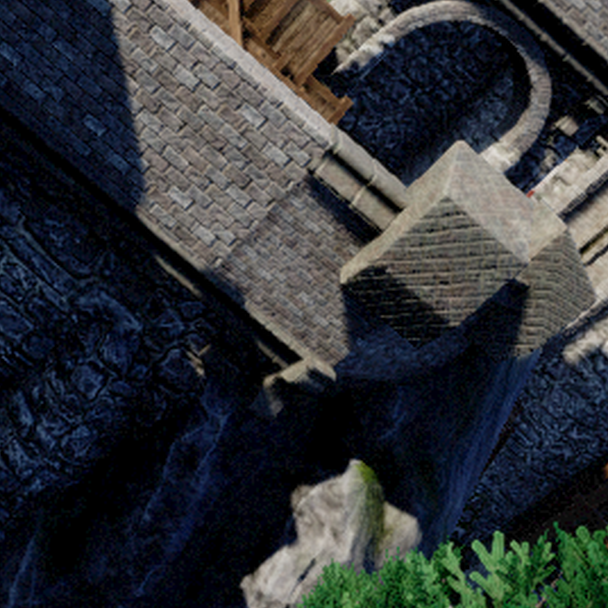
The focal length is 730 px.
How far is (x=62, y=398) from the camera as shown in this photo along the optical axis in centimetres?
1101

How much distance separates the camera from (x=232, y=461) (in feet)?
38.4

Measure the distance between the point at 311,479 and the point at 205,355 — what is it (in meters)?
2.91

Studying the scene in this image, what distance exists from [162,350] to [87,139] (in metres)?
3.59

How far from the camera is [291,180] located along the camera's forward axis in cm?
951

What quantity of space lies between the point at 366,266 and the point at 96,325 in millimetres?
4378

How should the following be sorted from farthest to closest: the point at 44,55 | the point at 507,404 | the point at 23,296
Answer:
the point at 507,404
the point at 23,296
the point at 44,55

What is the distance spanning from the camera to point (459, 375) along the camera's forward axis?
13.6m

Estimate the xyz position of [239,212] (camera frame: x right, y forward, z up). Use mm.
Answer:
(-911, 9711, 1274)

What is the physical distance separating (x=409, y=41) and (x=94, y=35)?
10.0 metres

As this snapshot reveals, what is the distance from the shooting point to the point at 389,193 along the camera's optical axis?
9582 mm

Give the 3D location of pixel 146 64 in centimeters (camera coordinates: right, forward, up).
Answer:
(-204, 885, 310)

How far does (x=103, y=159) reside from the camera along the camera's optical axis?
9428mm

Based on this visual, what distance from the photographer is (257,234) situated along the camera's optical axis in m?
9.88

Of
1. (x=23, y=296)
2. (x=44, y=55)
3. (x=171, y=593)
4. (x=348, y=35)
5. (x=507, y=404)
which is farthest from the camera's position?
(x=507, y=404)

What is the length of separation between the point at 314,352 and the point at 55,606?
5.68 metres

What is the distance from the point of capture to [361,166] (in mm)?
9438

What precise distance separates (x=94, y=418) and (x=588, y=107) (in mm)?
9928

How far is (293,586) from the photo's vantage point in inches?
468

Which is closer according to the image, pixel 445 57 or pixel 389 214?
pixel 389 214

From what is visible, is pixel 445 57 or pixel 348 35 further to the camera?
pixel 445 57

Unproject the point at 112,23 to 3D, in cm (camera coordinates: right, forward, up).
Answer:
(-245, 863, 359)
